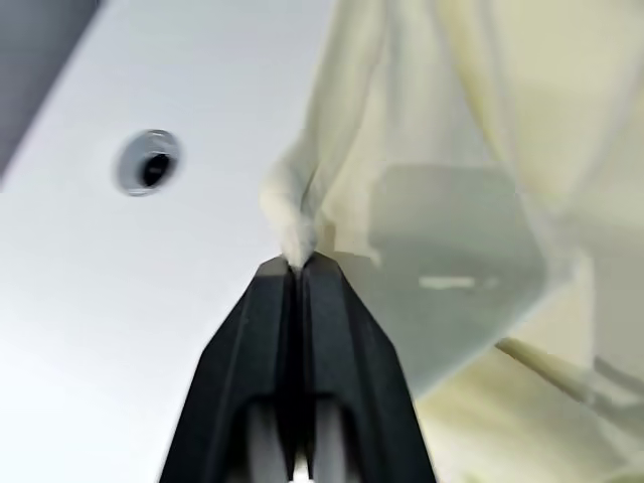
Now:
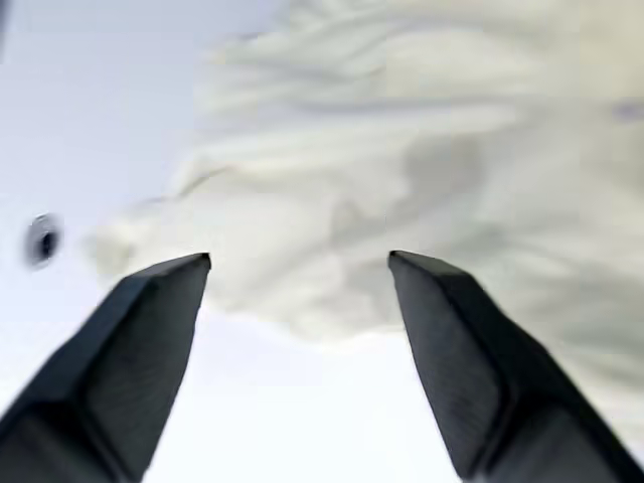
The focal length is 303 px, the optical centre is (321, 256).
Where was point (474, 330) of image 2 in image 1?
on the gripper
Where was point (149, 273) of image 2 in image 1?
on the gripper
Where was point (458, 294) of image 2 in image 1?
on the gripper
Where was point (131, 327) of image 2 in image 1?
on the gripper
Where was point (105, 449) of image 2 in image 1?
on the gripper
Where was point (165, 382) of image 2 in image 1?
on the gripper
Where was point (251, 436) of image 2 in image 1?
out of view
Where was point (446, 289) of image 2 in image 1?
on the gripper
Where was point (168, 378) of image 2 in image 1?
on the gripper
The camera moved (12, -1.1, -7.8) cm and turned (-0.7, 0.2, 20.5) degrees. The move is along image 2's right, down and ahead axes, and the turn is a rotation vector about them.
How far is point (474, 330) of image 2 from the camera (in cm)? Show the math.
Same point in image 1: it moves with the camera, so can't triangulate
Estimated depth ≈ 5.8 cm
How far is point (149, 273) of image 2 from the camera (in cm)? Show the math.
Same point in image 1: it moves with the camera, so can't triangulate
Estimated depth ≈ 7.5 cm
